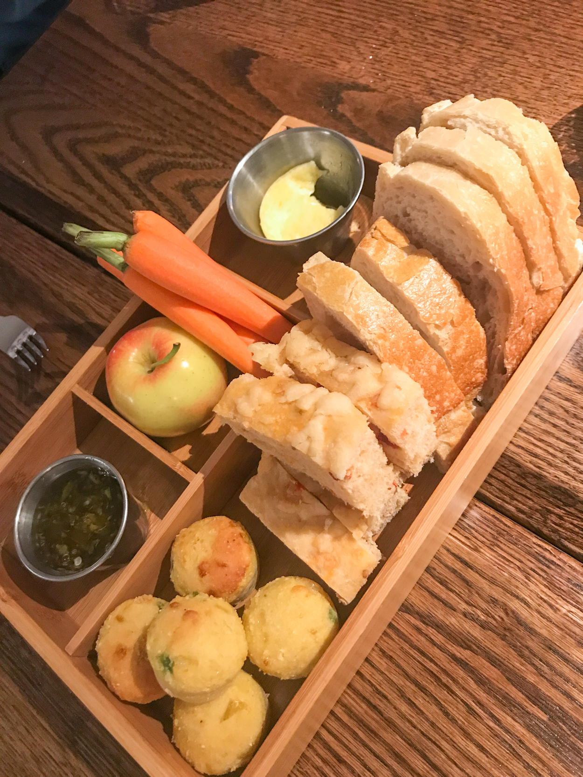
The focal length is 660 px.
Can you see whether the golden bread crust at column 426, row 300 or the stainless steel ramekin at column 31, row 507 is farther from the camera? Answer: the stainless steel ramekin
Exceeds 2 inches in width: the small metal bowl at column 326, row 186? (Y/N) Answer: Y
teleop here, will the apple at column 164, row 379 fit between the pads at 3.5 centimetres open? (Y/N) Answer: N
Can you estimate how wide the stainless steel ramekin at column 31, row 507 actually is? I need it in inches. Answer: about 2.8 inches
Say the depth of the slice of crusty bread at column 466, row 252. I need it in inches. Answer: about 12.4 inches
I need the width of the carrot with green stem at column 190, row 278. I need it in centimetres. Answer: about 2.8 centimetres
